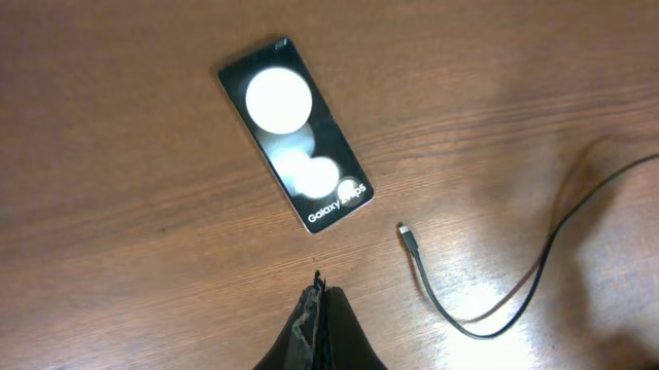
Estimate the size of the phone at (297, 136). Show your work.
True size ≈ 16.5 cm
Edge pixels: (251, 53), (343, 216)
Apparent size = √((343 - 251)² + (216 - 53)²) = 187 px
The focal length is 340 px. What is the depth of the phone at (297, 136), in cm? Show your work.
Depth = focal length × true size / apparent size = 340 × 16.5 / 187 = 30.0 cm
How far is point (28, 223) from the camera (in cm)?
26.1
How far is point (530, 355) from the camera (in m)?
0.36
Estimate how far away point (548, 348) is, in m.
0.36
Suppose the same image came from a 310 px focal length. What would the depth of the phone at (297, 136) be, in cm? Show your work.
Depth = focal length × true size / apparent size = 310 × 16.5 / 187 = 27.4 cm
